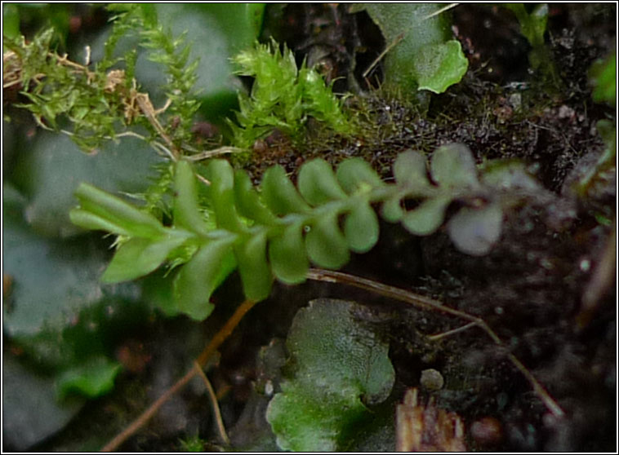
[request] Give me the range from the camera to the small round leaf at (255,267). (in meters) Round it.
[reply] Around 0.04 meters.
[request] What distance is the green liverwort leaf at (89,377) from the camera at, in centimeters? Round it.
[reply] Roughly 5 centimeters.
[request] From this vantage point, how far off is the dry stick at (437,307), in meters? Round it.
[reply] Maybe 0.05 meters.
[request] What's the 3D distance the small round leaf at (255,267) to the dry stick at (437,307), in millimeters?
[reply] My estimate is 10 millimeters.
